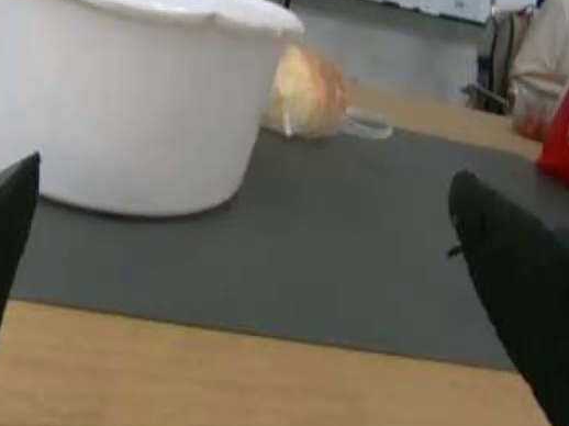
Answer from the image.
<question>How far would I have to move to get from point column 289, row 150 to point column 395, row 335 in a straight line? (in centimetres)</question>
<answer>21.6 cm</answer>
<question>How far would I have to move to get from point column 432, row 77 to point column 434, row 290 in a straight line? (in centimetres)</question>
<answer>324.5 cm</answer>
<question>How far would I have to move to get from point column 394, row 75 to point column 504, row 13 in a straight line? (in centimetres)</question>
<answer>104.8 cm</answer>
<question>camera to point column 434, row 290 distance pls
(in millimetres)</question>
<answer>336 mm</answer>
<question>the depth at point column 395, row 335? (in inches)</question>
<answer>11.3 in</answer>
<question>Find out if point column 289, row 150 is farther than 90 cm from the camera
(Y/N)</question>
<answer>N</answer>
